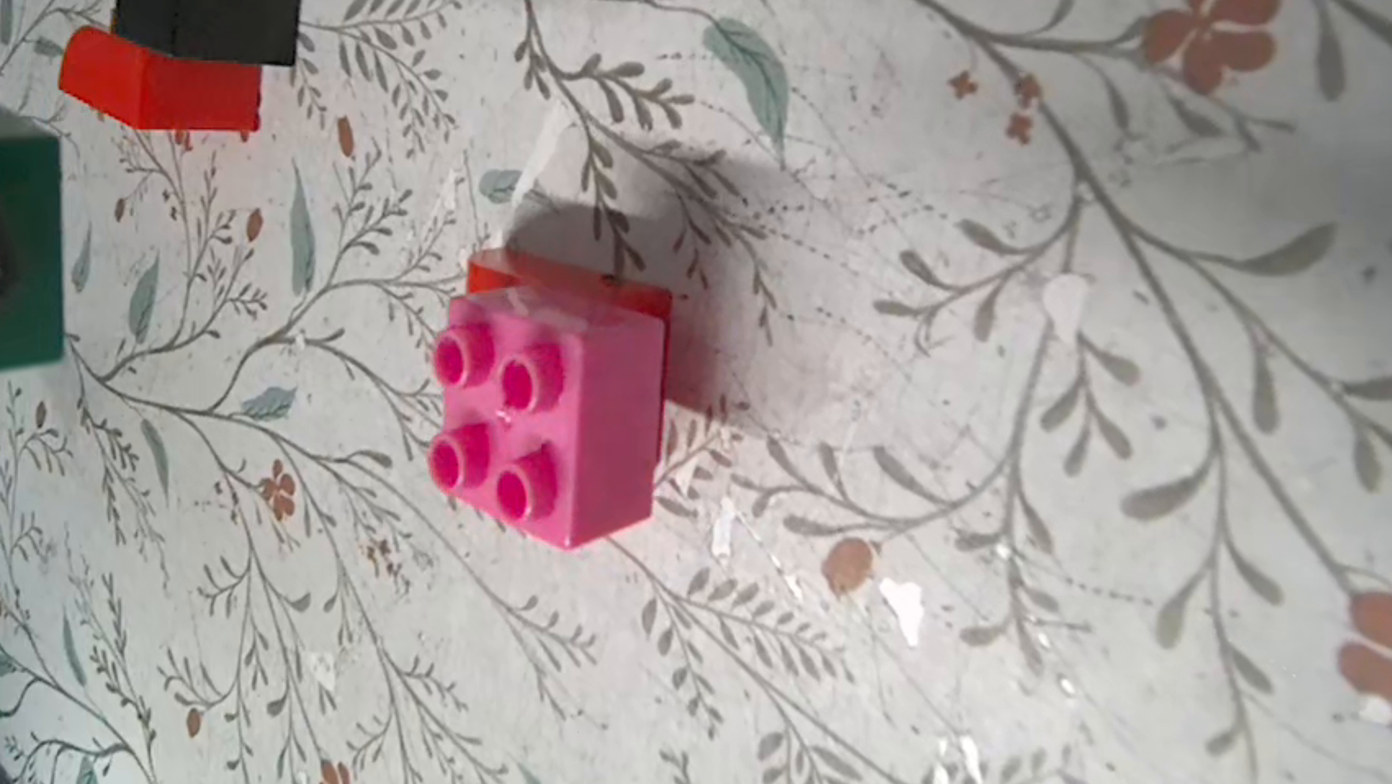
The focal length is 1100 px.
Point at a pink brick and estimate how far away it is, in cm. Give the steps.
Position in the image: (552, 365)
Opposite edges: (443, 413), (662, 423)
Size in pixels = sqrt((662 - 443)**2 + (423 - 413)**2) = 219 px
True size ~ 3.6 cm
Distance = focal length * true size / size in pixels = 1100 * 3.6 / 219 = 18.1 cm
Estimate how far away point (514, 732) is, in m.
0.237
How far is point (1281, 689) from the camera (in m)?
0.140
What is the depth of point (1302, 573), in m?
0.138
